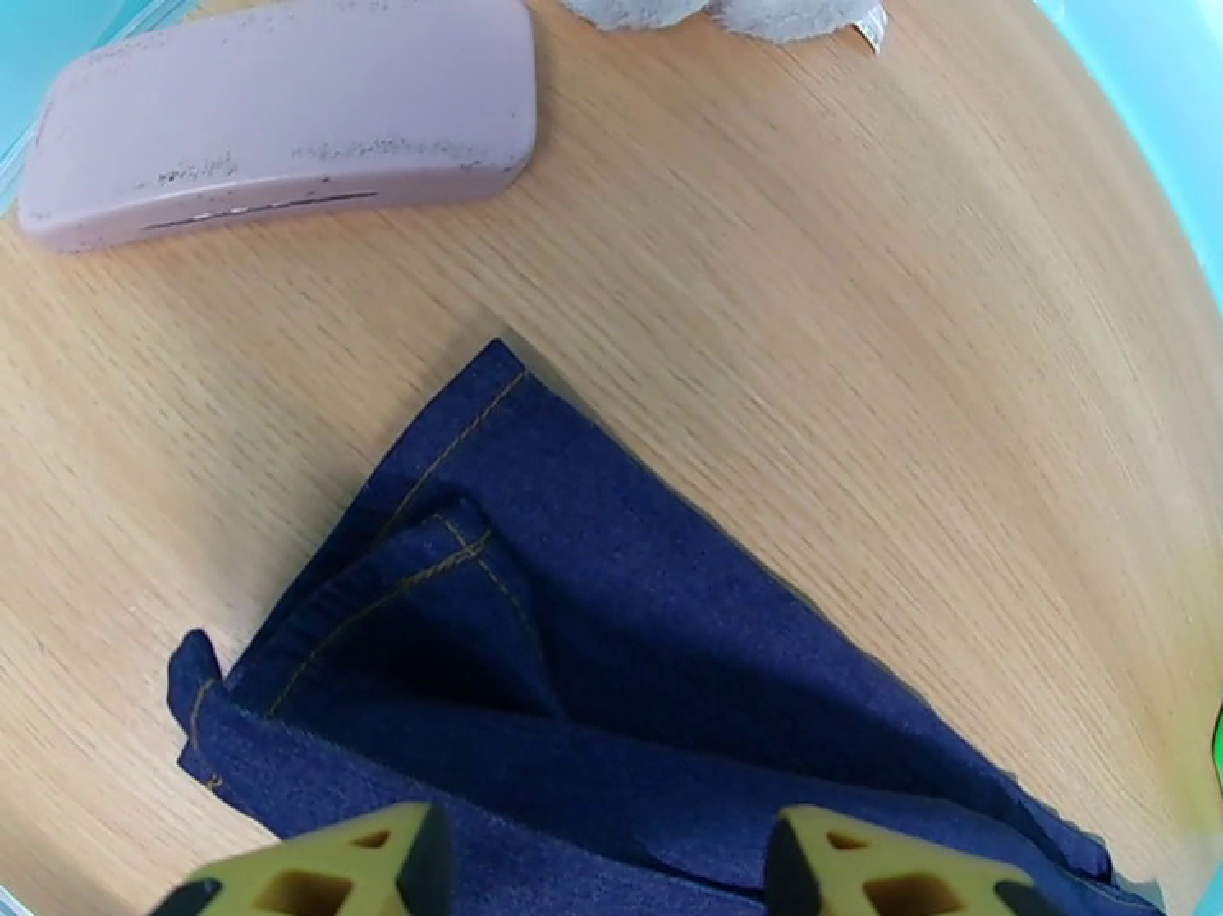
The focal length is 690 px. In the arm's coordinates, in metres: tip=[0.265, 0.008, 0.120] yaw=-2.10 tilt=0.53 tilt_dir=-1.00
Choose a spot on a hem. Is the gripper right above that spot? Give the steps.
Hem: pixel (542, 659)
Going straight down, the gripper lands at: (525, 671)
Error right in the image ≈ 0.006 m
Error up in the image ≈ 0.002 m
Image right, in the arm's axes = (cos(yaw), sin(yaw)) = (cos(-2.10), sin(-2.10)) = (-0.505, -0.863)
Image up, in the arm's axes = (-sin(yaw), cos(yaw)) = (0.863, -0.505)
Move = error right · image right + error up · image up = 0.006 · (-0.505, -0.863) + 0.002 · (0.863, -0.505) = (-0.001, -0.006) m
Goal = tip + move = (0.265, 0.008) + (-0.001, -0.006) = (0.264, 0.002) m
Distance to move = √((-0.001)² + (-0.006)²) = 0.006 m
Lined up (within 0.02 m)? 0.006 < 0.02, so yes
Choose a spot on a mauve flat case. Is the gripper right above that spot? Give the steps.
Mauve flat case: pixel (279, 114)
Going straight down, the gripper lands at: (525, 671)
Error right in the image ≈ -0.076 m
Error up in the image ≈ 0.151 m
Image right, in the arm's axes = (cos(yaw), sin(yaw)) = (cos(-2.10), sin(-2.10)) = (-0.505, -0.863)
Image up, in the arm's axes = (-sin(yaw), cos(yaw)) = (0.863, -0.505)
Move = error right · image right + error up · image up = -0.076 · (-0.505, -0.863) + 0.151 · (0.863, -0.505) = (0.169, -0.011) m
Goal = tip + move = (0.265, 0.008) + (0.169, -0.011) = (0.434, -0.003) m
Distance to move = √(0.169² + (-0.011)²) = 0.169 m
Lined up (within 0.02 m)? 0.169 ≥ 0.02, so no
